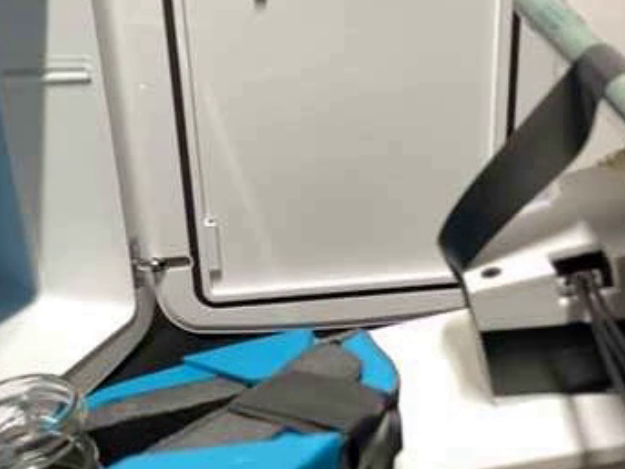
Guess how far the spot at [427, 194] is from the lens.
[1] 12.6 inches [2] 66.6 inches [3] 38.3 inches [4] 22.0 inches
[4] 22.0 inches
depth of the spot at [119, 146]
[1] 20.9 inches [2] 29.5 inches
[1] 20.9 inches
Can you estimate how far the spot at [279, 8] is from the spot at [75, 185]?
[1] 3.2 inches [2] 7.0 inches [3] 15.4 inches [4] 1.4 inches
[2] 7.0 inches
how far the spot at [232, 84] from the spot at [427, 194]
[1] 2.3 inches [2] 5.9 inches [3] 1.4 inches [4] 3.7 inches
[2] 5.9 inches
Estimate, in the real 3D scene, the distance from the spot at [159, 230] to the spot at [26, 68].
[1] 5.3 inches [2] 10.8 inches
[1] 5.3 inches
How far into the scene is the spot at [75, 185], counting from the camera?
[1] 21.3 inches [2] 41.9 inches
[1] 21.3 inches
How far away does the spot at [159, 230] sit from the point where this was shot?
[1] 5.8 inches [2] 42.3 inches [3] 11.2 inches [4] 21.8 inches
[4] 21.8 inches
